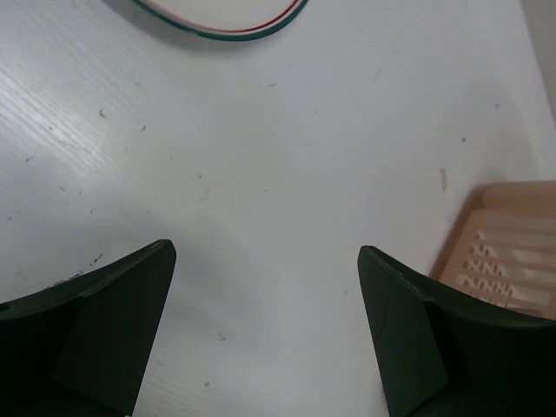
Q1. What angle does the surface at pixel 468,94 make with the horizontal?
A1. 0 deg

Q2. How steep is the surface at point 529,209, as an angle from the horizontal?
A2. 66 deg

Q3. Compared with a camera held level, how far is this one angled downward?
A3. 56 deg

